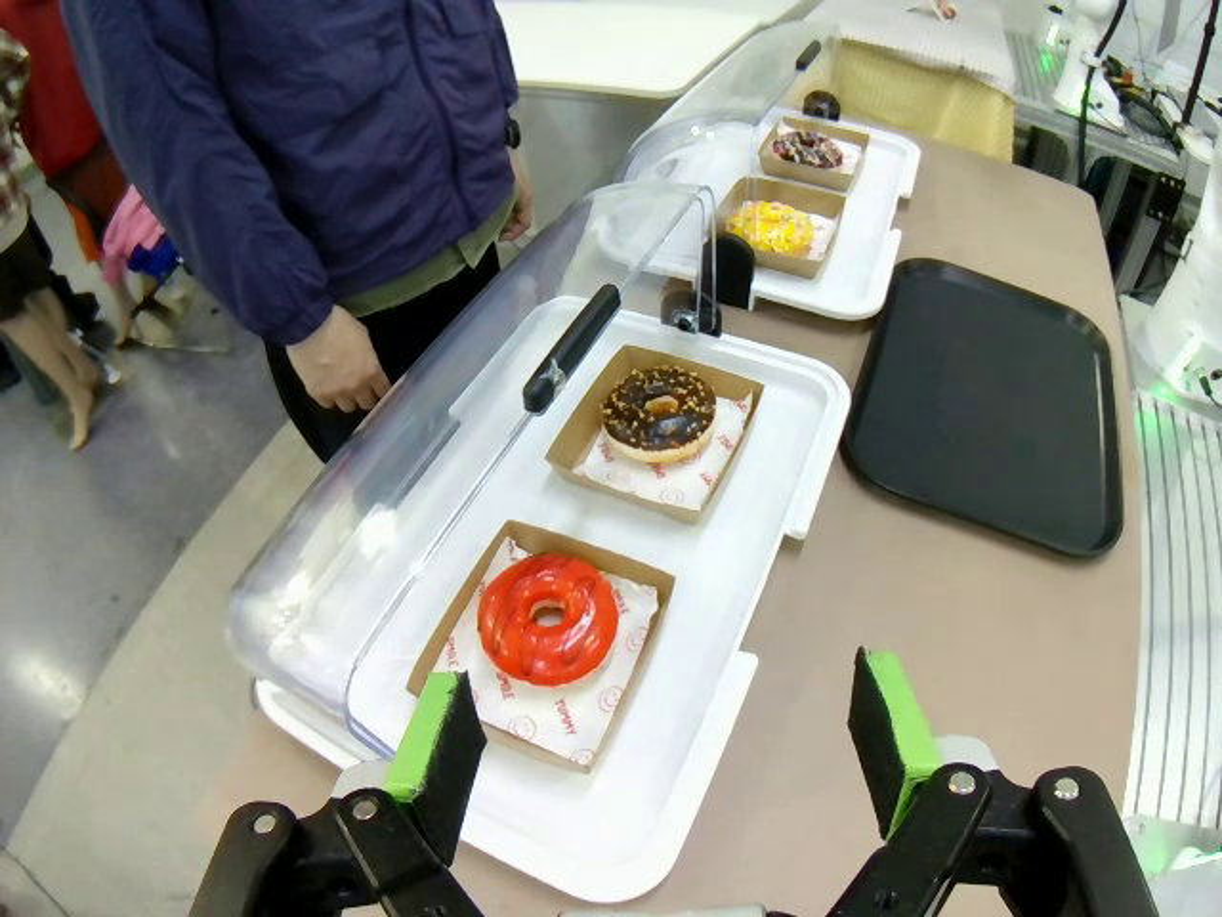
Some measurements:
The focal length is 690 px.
**Should the camera pan left to bring the black tray seen at [982, 419] to the centre of the shot?
Options: no | yes**
no

**After turning the picture upside down, would the red-glazed donut seen at [531, 650] end up nearer the bottom edge than the chocolate donut seen at [659, 411]?
Options: yes | no**
no

